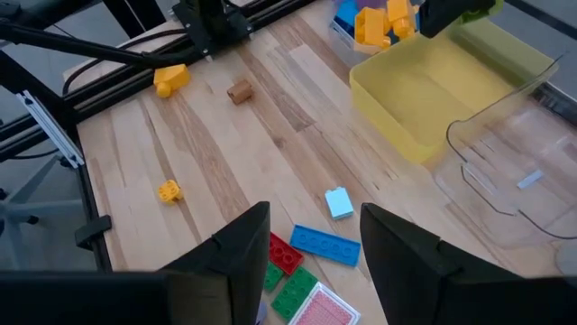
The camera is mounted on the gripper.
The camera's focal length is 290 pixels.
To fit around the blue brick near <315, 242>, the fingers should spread 3.1 centimetres.
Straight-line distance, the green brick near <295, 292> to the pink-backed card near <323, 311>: 4.2 centimetres.
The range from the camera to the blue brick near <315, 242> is 41.3 centimetres.
